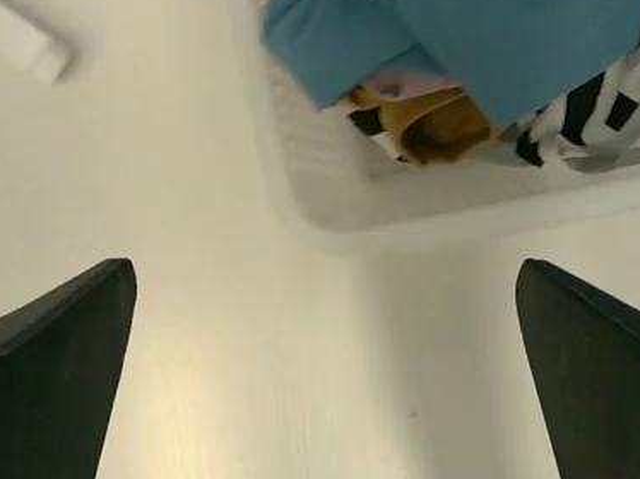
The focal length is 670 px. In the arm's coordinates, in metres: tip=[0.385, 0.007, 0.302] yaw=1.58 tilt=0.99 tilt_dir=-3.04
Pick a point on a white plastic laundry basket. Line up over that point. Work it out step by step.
White plastic laundry basket: pixel (548, 206)
Where the gripper would land: (393, 266)
Offset right in the picture ~ 0.083 m
Offset up in the picture ~ 0.029 m
Picture right, in the arm's axes = (cos(yaw), sin(yaw)) = (cos(1.58), sin(1.58)) = (-0.009, 1.000)
Picture up, in the arm's axes = (-sin(yaw), cos(yaw)) = (-1.000, -0.009)
Move = offset right * picture right + offset up * picture up = 0.083 * (-0.009, 1.000) + 0.029 * (-1.000, -0.009) = (-0.030, 0.083) m
Target = tip + move = (0.385, 0.007) + (-0.030, 0.083) = (0.355, 0.090) m
Distance to move = sqrt((-0.030)**2 + 0.083**2) = 0.088 m
Lined up before moving (within 0.02 m)? 0.088 >= 0.02, so no
